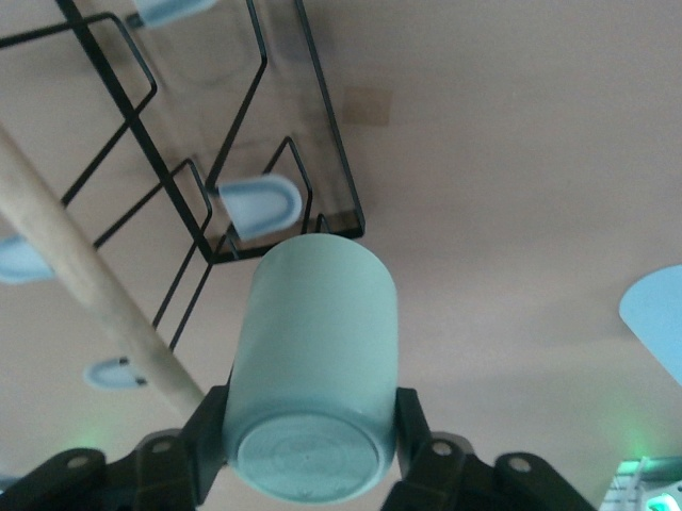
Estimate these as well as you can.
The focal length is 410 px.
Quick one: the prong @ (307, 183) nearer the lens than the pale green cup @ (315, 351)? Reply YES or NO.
NO.
